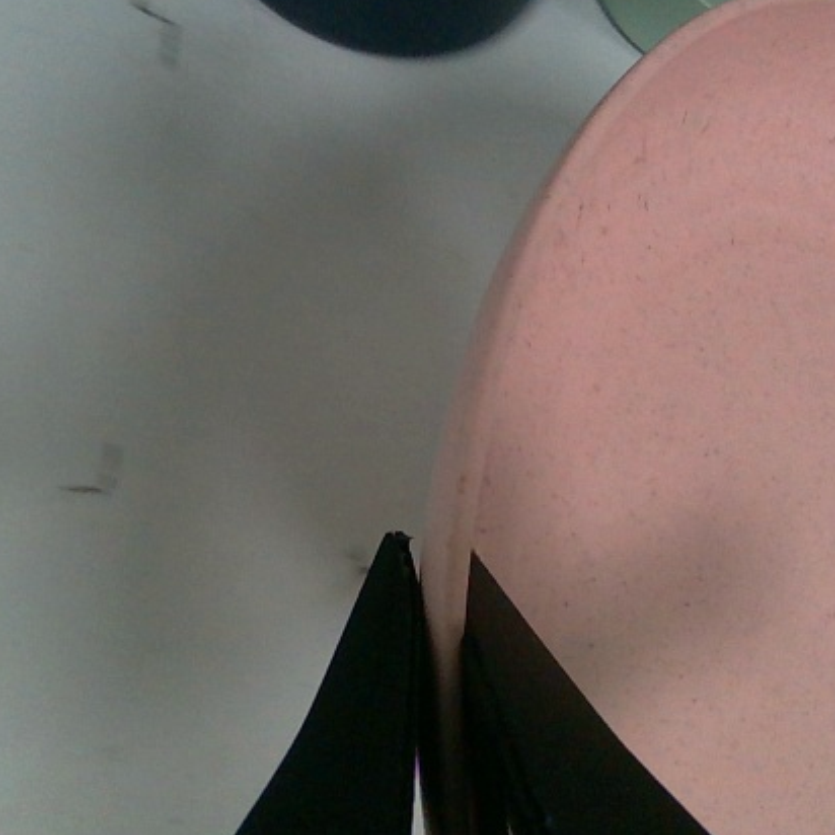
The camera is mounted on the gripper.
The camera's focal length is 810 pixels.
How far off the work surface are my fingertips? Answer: about 15.6 centimeters
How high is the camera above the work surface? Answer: about 25.2 centimeters
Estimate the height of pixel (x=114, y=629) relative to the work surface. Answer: about 0.0 centimeters
